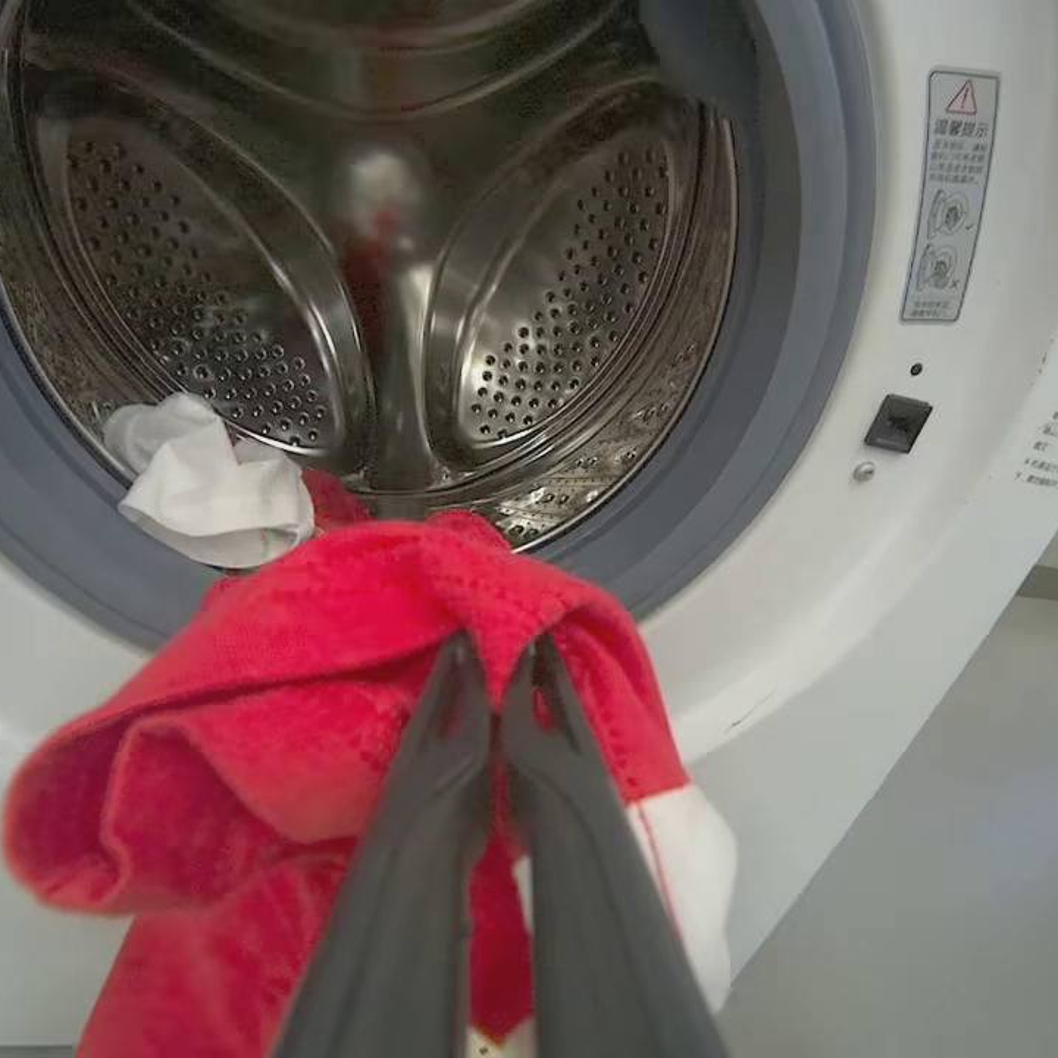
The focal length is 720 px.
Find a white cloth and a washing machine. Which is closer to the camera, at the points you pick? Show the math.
White cloth: pixel (215, 497), depth ≈ 30.2 cm
Washing machine: pixel (346, 229), depth ≈ 47.6 cm
Comparison: 30.2 < 47.6
Closer: white cloth
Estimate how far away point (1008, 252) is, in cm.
24.2
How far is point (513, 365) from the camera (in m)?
0.548
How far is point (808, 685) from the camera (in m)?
0.316
